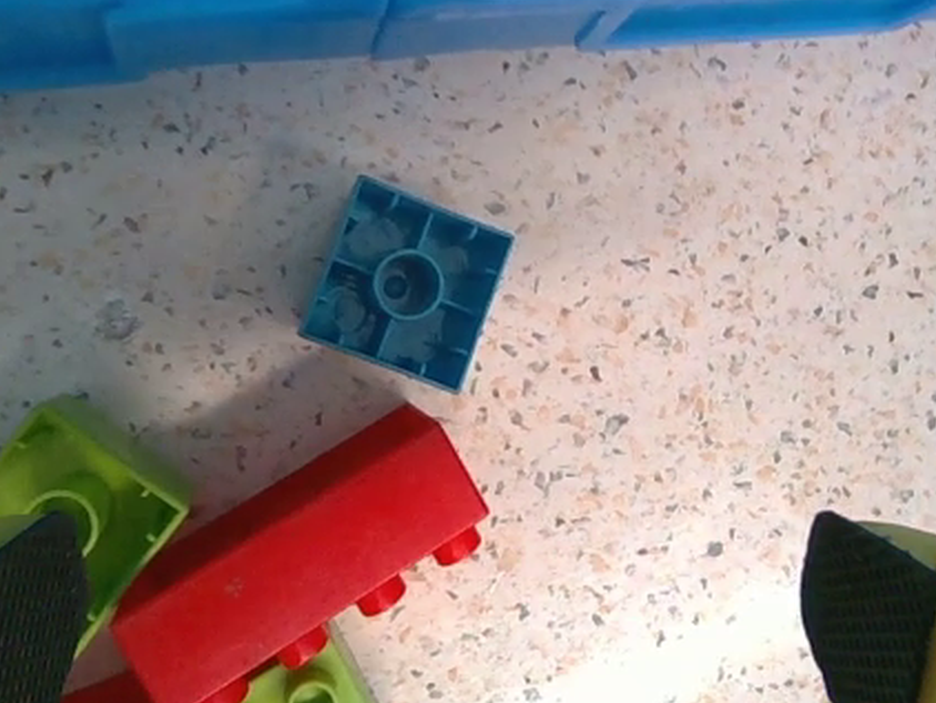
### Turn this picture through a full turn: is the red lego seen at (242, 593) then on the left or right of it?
left

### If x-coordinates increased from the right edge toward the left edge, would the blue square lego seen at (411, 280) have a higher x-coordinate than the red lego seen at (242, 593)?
no

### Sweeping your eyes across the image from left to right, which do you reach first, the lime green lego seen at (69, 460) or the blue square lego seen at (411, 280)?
the lime green lego

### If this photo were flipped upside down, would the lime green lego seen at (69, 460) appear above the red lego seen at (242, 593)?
no

